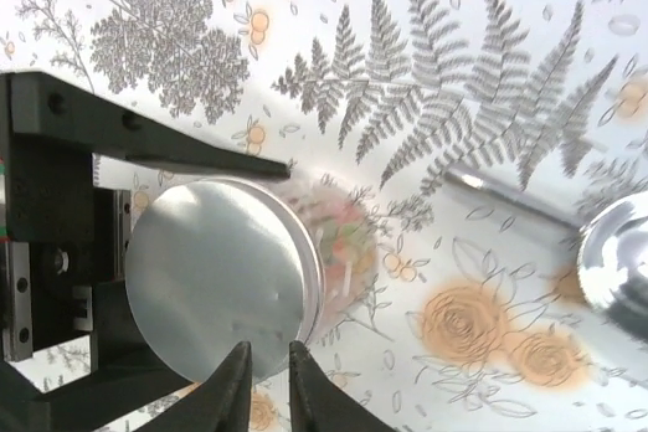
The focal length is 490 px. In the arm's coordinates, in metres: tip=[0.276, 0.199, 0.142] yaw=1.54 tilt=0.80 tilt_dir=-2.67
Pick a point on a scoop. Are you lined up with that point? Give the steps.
Scoop: at (625, 248)
Where the gripper would land if lowered vertically: (312, 324)
Error right in the picture ≈ 0.107 m
Error up in the picture ≈ 0.026 m
Picture right, in the arm's axes = (cos(yaw), sin(yaw)) = (cos(1.54), sin(1.54)) = (0.031, 1.000)
Picture up, in the arm's axes = (-sin(yaw), cos(yaw)) = (-1.000, 0.031)
Move = error right × picture right + error up × picture up = 0.107 × (0.031, 1.000) + 0.026 × (-1.000, 0.031) = (-0.023, 0.108) m
Goal = tip + move = (0.276, 0.199) + (-0.023, 0.108) = (0.253, 0.307) m
Length of the move = √((-0.023)² + 0.108²) = 0.110 m
Lined up (within 0.02 m)? 0.110 ≥ 0.02, so no
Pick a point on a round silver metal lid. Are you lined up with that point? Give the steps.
Round silver metal lid: at (216, 282)
Where the gripper would land if lowered vertically: (312, 324)
Error right in the picture ≈ -0.037 m
Error up in the picture ≈ 0.014 m
Picture right, in the arm's axes = (cos(yaw), sin(yaw)) = (cos(1.54), sin(1.54)) = (0.031, 1.000)
Picture up, in the arm's axes = (-sin(yaw), cos(yaw)) = (-1.000, 0.031)
Move = error right × picture right + error up × picture up = -0.037 × (0.031, 1.000) + 0.014 × (-1.000, 0.031) = (-0.015, -0.037) m
Goal = tip + move = (0.276, 0.199) + (-0.015, -0.037) = (0.261, 0.162) m
Length of the move = √((-0.015)² + (-0.037)²) = 0.040 m
Lined up (within 0.02 m)? 0.040 ≥ 0.02, so no
